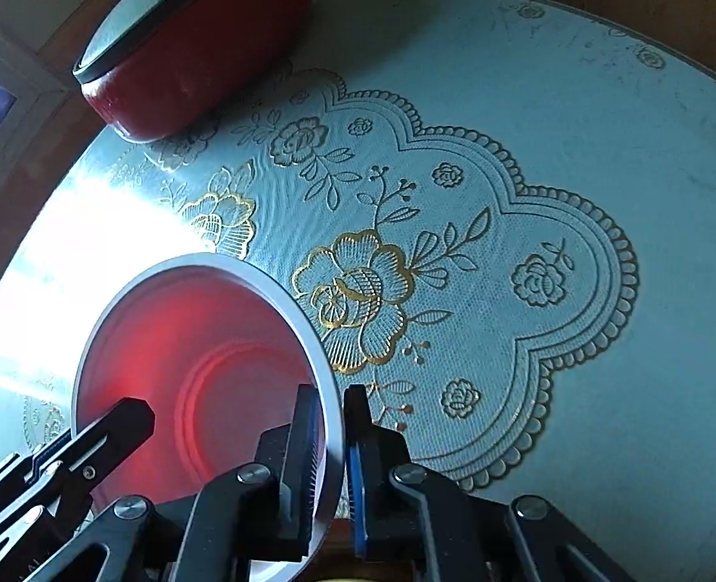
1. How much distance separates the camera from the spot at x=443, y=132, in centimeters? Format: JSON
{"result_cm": 27}
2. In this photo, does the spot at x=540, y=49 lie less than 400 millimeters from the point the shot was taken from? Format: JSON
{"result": true}
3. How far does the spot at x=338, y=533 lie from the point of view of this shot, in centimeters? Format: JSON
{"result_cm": 15}
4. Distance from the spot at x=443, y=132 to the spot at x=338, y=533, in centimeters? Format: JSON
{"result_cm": 26}
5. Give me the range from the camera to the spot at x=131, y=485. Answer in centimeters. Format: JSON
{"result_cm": 13}
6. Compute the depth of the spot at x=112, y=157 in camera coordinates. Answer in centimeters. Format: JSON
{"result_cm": 49}
